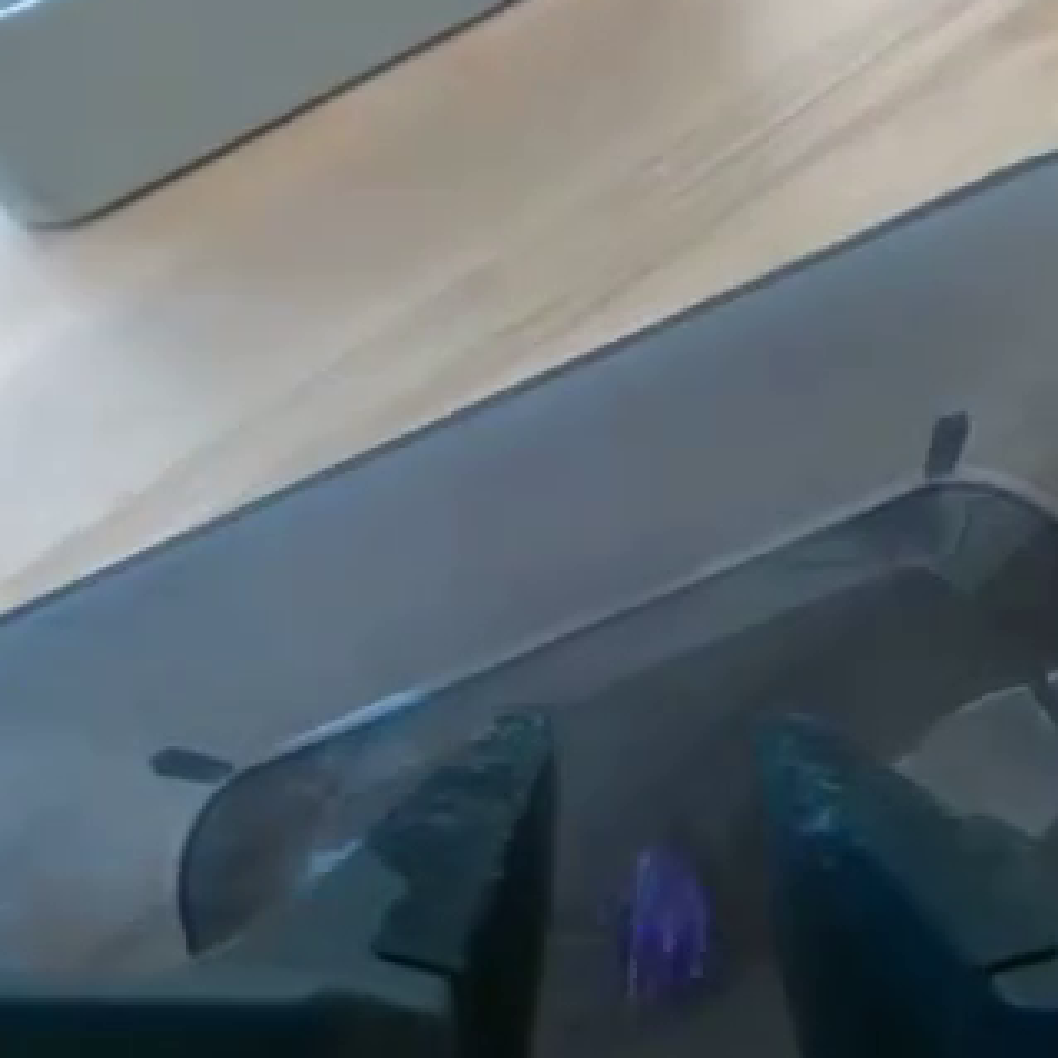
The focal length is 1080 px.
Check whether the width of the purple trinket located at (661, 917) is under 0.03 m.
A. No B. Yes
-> B.
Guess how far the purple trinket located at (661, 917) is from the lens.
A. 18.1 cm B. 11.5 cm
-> A.
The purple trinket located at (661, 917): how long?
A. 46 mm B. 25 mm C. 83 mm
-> B.
